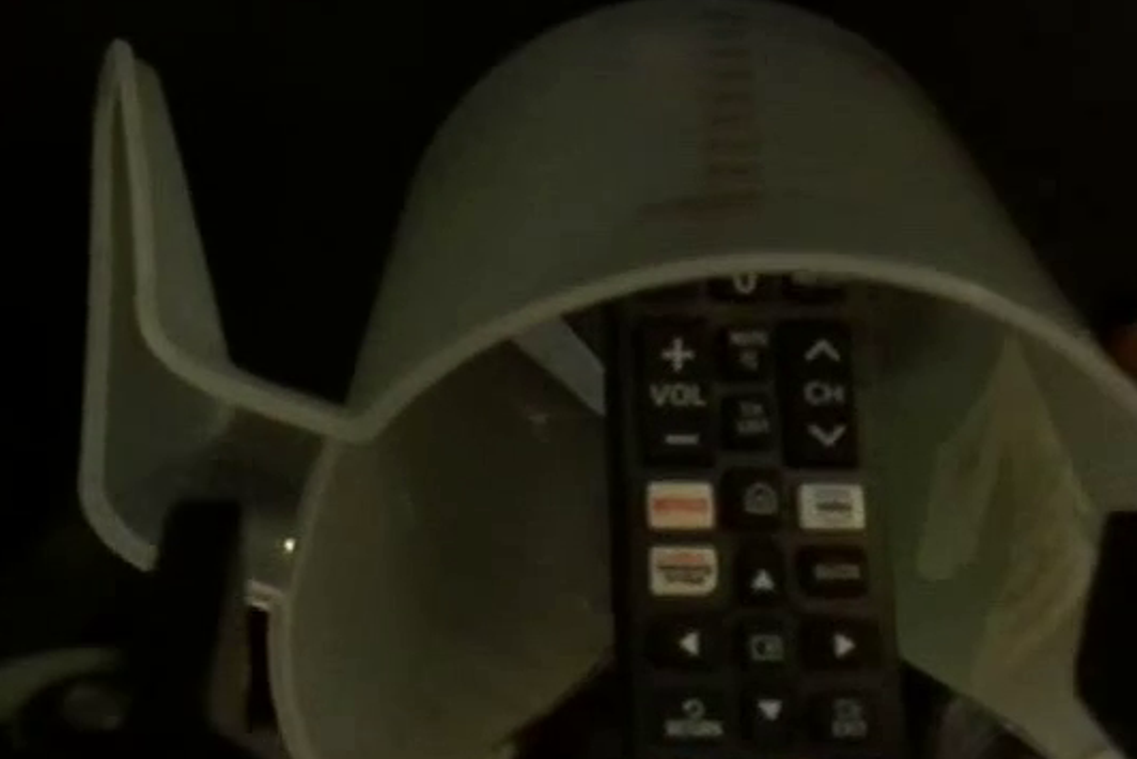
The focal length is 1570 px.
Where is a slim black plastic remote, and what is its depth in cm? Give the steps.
Position in the image: (749, 591)
Endpoints: (614, 600), (885, 585)
Span in the image = √((885 − 614)² + (600 − 585)²) = 271 px
Physical span ≈ 4.1 cm
Depth = focal length × physical span ÷ span in the image = 1570 × 4.1 ÷ 271 = 23.8 cm
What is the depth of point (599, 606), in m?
0.272
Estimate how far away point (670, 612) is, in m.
0.235
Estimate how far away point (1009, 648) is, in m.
0.231
